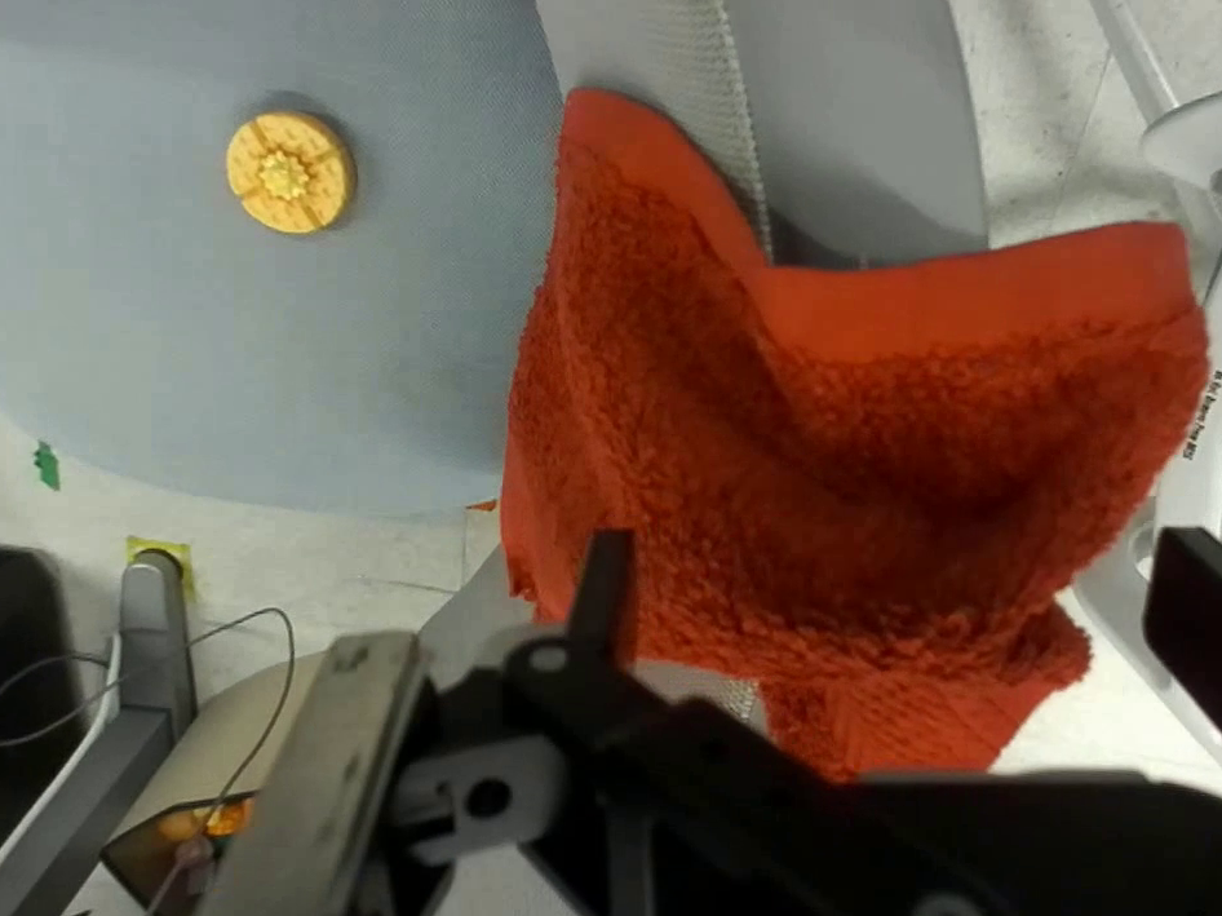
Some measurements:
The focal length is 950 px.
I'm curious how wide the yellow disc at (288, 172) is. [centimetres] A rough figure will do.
8 centimetres
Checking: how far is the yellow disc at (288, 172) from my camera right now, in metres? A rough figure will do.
0.59 metres
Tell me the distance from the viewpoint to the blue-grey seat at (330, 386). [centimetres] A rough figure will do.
67 centimetres
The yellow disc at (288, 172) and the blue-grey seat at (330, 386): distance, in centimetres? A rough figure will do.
15 centimetres
